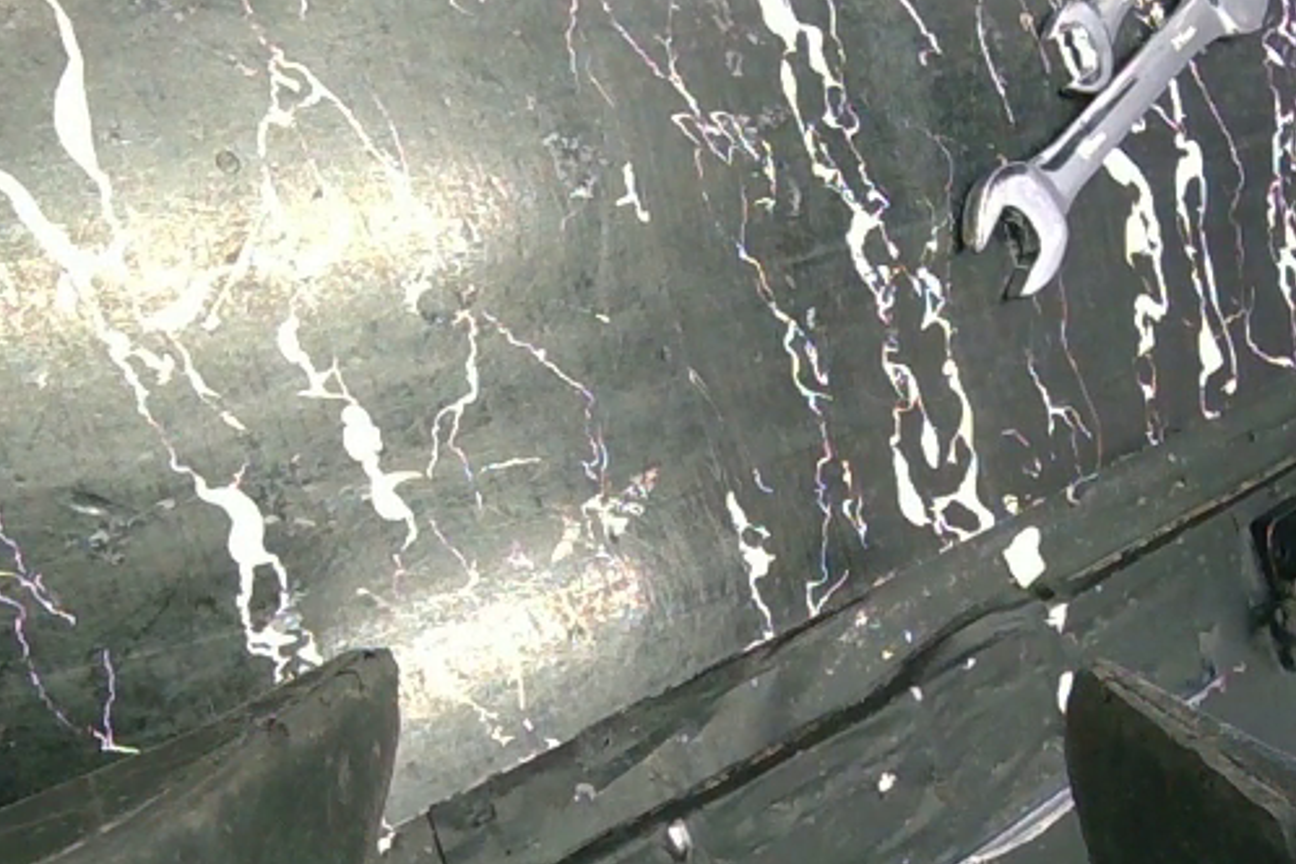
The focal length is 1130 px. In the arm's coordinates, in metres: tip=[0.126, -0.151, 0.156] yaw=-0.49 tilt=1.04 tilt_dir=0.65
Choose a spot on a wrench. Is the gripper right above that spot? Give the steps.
Wrench: at (1221, 9)
Spot straight below the gripper: (377, 633)
Gap right in the picture ≈ 0.335 m
Gap up in the picture ≈ 0.245 m
Picture right, in the arm's axes = (cos(yaw), sin(yaw)) = (cos(-0.49), sin(-0.49)) = (0.882, -0.471)
Picture up, in the arm's axes = (-sin(yaw), cos(yaw)) = (0.471, 0.882)
Move = gap right × picture right + gap up × picture up = 0.335 × (0.882, -0.471) + 0.245 × (0.471, 0.882) = (0.411, 0.058) m
Target = tip + move = (0.126, -0.151) + (0.411, 0.058) = (0.537, -0.093) m
Length of the move = √(0.411² + 0.058²) = 0.415 m
Lined up (within 0.02 m)? 0.415 ≥ 0.02, so no
